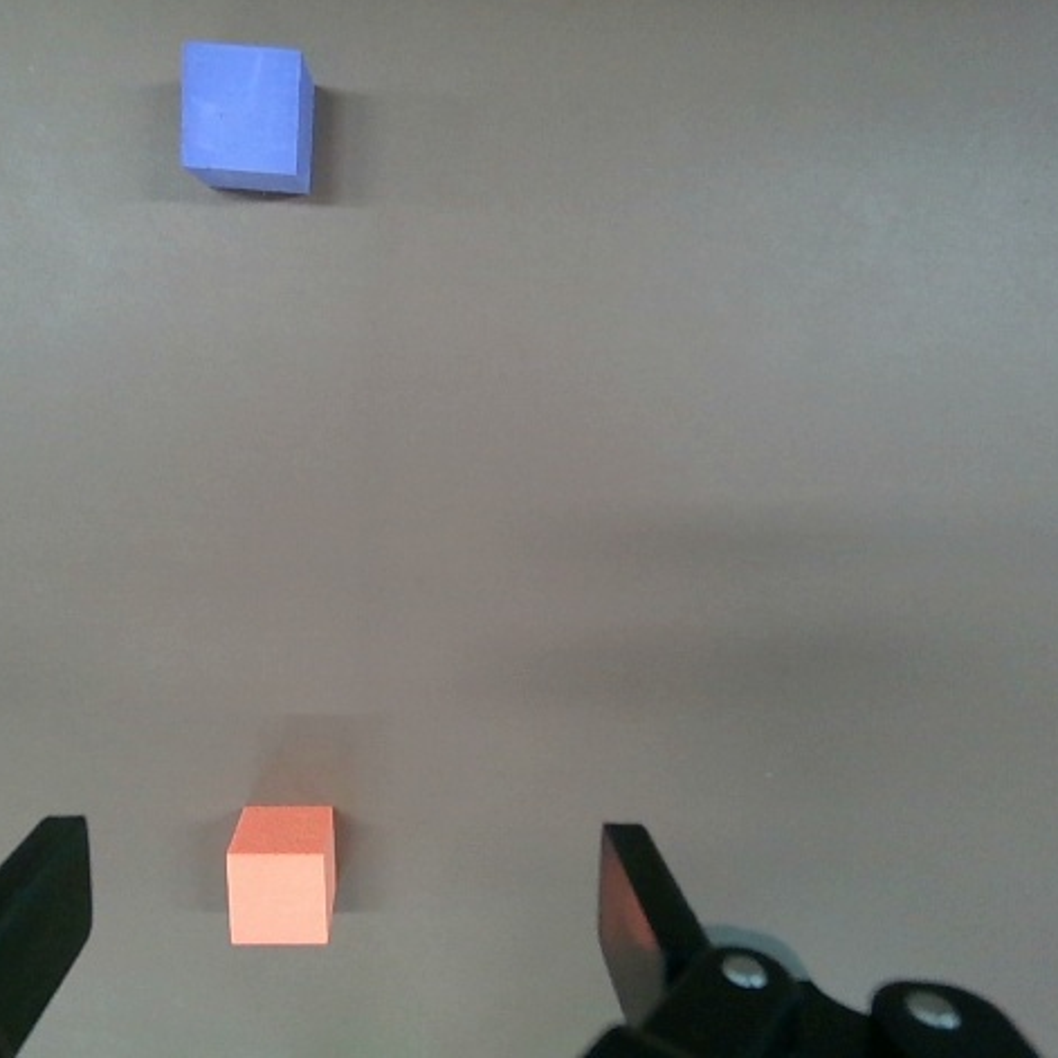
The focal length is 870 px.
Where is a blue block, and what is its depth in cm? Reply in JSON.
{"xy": [248, 97], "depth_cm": 43.8}
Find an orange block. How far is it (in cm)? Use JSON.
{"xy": [281, 850], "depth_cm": 53.6}
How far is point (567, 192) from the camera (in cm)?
50.5
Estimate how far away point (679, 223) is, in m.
0.509
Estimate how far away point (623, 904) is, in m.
0.131
